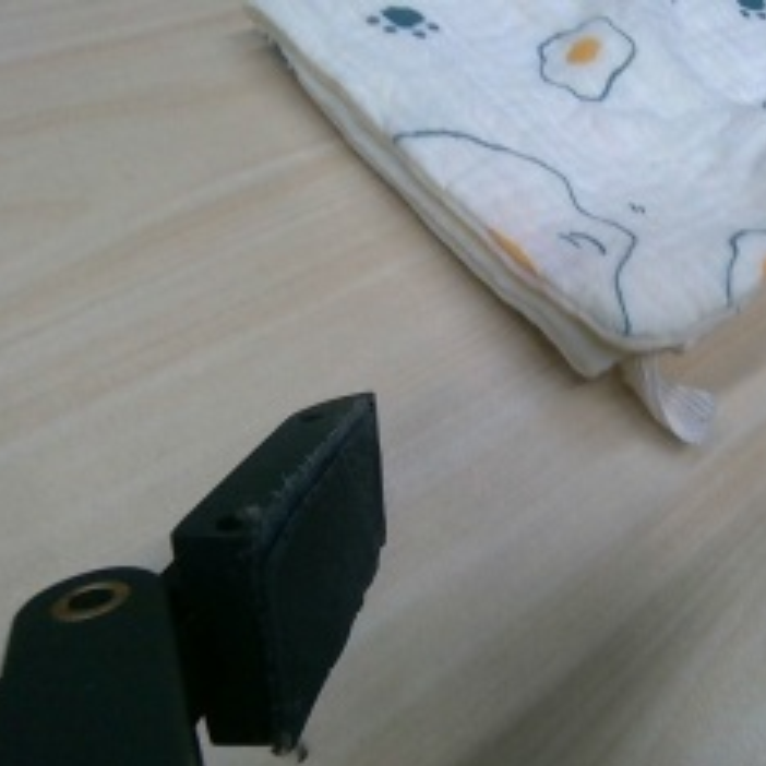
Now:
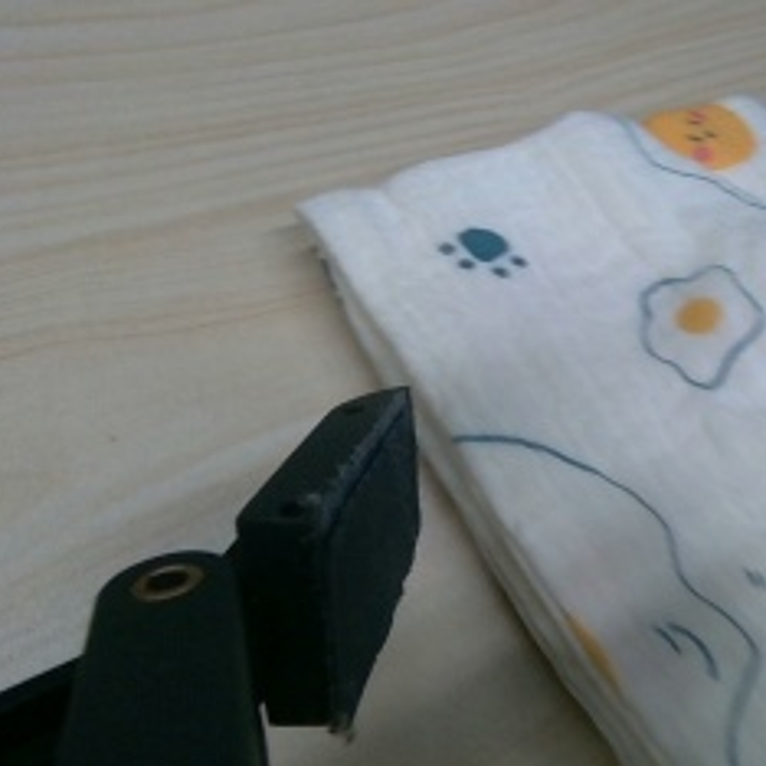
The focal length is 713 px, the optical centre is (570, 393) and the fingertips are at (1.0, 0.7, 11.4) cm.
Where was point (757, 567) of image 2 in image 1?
[640, 202]
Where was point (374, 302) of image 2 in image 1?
[319, 57]
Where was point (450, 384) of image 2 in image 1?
[386, 103]
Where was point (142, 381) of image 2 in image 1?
[143, 139]
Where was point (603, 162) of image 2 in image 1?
out of view
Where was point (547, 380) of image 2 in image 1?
[463, 96]
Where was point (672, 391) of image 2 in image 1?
[566, 103]
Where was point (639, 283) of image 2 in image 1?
[536, 39]
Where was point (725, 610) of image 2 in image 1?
[612, 221]
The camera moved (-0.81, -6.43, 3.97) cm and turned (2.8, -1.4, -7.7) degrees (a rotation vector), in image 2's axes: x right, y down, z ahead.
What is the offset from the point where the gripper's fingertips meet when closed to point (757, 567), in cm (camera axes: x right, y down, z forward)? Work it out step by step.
In image 1: (640, 202)
Lens distortion: small
Without the rotation = (640, 202) rotated by (-2.8, 1.4, 7.7) degrees = (679, 250)
Disparity in y = 250 - 567 = -317 px
Pixels from centre = 250 - 393 = -143 px
Depth = (focal length * move down - pixels from centre * move ahead) / disparity = (713 * (-6.43) - (-143) * 3.97) / (-317) = (-4584.59 - (-567.71)) / (-317) = -4016.88 / (-317) = 12.7 cm
Right of the camera = (x - centre x) * depth / focal length = (757 - 570) * 12.7 / 713 = 3.3 cm
Down from the camera = (y - centre y) * depth / focal length = (567 - 393) * 12.7 / 713 = 3.1 cm
From the fingertips = (right, down, depth) - fingertips = (3.3, 3.1, 12.7) - (1.0, 0.7, 11.4) = (2.3, 2.4, 1.3) cm
Between the fingers? no
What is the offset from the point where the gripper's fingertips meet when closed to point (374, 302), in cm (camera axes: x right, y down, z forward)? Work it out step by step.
In image 1: (319, 57)
Lens distortion: small
Without the rotation = (319, 57) rotated by (-2.8, 1.4, 7.7) degrees = (387, 73)
Disparity in y = 73 - 302 = -229 px
Pixels from centre = 73 - 393 = -320 px
Depth = (focal length * move down - pixels from centre * move ahead) / disparity = (713 * (-6.43) - (-320) * 3.97) / (-229) = (-4584.59 - (-1270.4)) / (-229) = -3314.19 / (-229) = 14.5 cm
Right of the camera = (x - centre x) * depth / focal length = (374 - 570) * 14.5 / 713 = -4.0 cm
Down from the camera = (y - centre y) * depth / focal length = (302 - 393) * 14.5 / 713 = -1.9 cm
From the fingertips = (right, down, depth) - fingertips = (-4.0, -1.9, 14.5) - (1.0, 0.7, 11.4) = (-5.0, -2.6, 3.1) cm
Between the fingers? no
